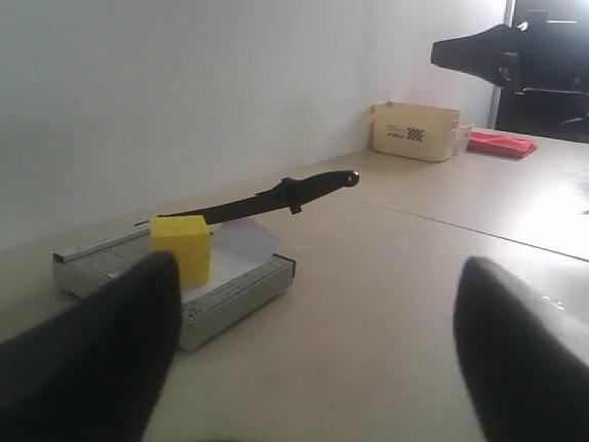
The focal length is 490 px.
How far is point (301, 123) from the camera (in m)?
1.186
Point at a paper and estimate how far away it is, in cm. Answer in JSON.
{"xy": [242, 245], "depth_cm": 64.3}
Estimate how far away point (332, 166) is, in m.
1.264
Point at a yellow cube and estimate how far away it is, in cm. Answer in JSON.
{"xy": [183, 237], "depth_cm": 53.1}
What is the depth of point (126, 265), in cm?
58.6
